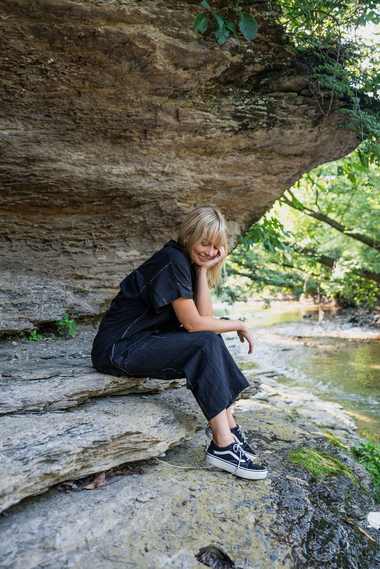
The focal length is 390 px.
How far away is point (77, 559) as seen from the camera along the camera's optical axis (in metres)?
1.77

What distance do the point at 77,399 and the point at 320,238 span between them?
1260cm

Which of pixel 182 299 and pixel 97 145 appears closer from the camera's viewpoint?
pixel 182 299

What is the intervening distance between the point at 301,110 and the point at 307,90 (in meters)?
0.21

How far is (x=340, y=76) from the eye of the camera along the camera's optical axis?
4211 mm

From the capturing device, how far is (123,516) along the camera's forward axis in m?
2.07

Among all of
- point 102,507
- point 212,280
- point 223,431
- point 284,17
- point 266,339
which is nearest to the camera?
point 102,507

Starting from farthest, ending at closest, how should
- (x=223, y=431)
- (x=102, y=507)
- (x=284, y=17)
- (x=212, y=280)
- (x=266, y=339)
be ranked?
(x=266, y=339) → (x=284, y=17) → (x=212, y=280) → (x=223, y=431) → (x=102, y=507)

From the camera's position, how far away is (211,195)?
16.0 feet

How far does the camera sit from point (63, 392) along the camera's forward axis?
2594 millimetres

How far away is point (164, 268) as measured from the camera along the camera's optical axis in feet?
9.00

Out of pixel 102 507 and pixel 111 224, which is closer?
pixel 102 507

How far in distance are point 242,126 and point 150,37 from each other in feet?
4.34

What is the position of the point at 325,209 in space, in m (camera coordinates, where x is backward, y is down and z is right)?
(-11.84, -2.32, 4.17)

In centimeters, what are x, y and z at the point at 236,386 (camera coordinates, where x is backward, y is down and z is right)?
(-280, 74, 34)

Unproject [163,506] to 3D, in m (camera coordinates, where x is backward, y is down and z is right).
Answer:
(-2.23, 1.28, -0.15)

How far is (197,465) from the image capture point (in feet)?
9.20

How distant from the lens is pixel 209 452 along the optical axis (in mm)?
2697

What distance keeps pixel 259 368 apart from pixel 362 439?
424cm

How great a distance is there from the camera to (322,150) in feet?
15.8

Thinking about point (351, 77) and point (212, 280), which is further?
point (351, 77)

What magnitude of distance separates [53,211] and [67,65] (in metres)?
1.49

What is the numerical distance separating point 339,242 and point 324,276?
335 cm
